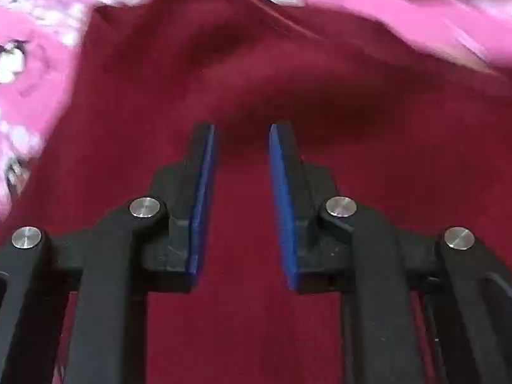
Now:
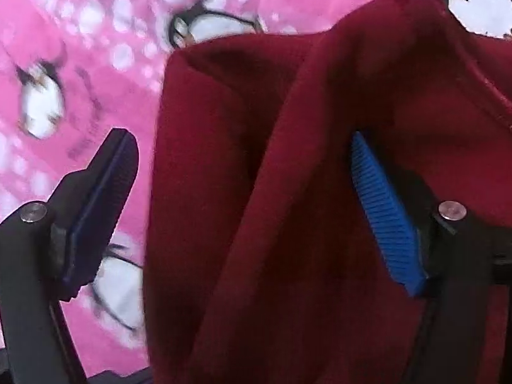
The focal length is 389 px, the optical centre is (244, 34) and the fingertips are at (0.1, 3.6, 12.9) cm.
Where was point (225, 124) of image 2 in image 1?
[103, 51]
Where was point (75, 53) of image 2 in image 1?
[38, 35]
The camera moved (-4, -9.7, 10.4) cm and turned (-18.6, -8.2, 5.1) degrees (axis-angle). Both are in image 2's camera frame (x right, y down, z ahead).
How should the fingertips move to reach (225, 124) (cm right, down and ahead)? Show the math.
Same point in image 1: (103, 51)
Lens distortion: small
Corrected for the turn = (103, 51) rotated by (18.6, 8.2, -5.1) degrees = (156, -66)
Shift in y = -66 − 124 = -190 px
Pixels from centre = -66 − 34 = -100 px
Depth = (focal length × move down − pixels from centre × move ahead) ÷ shift = (389 × (-9.7) − (-100) × 10.4) ÷ (-190) = (-3773.3 − (-1040)) ÷ (-190) = -2733.3 ÷ (-190) = 14.4 cm
Right of the camera = (x − centre x) × depth ÷ focal length = (225 − 244) × 14.4 ÷ 389 = -0.7 cm
Down from the camera = (y − centre y) × depth ÷ focal length = (124 − 34) × 14.4 ÷ 389 = 3.3 cm
Offset = (right, down, depth) − fingertips = (-0.7, 3.3, 14.4) − (0.1, 3.6, 12.9) = (-0.8, -0.3, 1.5) cm
If I closed now, would that point be between the fingertips? maybe
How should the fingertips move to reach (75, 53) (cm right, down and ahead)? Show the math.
Same point in image 1: (38, 35)
Lens distortion: large, but it mostly cancels out here
Corrected for the turn = (38, 35) rotated by (18.6, 8.2, -5.1) degrees = (93, -76)
Shift in y = -76 − 53 = -129 px
Pixels from centre = -76 − 34 = -110 px
Depth = (focal length × move down − pixels from centre × move ahead) ÷ shift = (389 × (-9.7) − (-110) × 10.4) ÷ (-129) = (-3773.3 − (-1144)) ÷ (-129) = -2629.3 ÷ (-129) = 20.4 cm
Right of the camera ≈ -9.6 cm
Down from the camera ≈ 1.1 cm
Offset = (right, down, depth) − fingertips = (-9.6, 1.1, 20.4) − (0.1, 3.6, 12.9) = (-9.7, -2.5, 7.5) cm
If I closed now, would that point be between the fingertips? no
